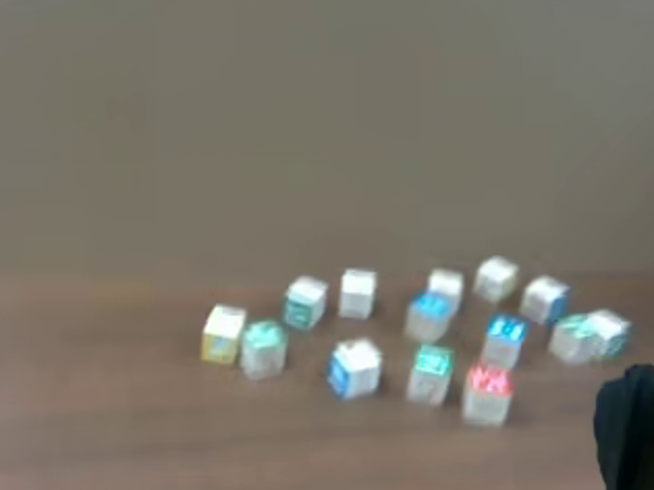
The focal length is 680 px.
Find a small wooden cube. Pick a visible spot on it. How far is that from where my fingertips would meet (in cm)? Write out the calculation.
Where the fingertips would meet: at (283, 404), depth ≈ 9.5 cm
Small wooden cube: at (227, 320), depth ≈ 58.0 cm
Ahead = object depth - fingertip depth = 58.0 - 9.5 = 48.5 cm
Right of the fingertips ≈ -5.3 cm
Down from the fingertips ≈ 10.0 cm
Total distance = √(ahead² + right² + down²) = √(48.5² + (-5.3)² + 10.0²) = 49.8 cm
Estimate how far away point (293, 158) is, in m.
0.669
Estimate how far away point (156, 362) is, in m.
0.567
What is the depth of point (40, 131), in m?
0.612
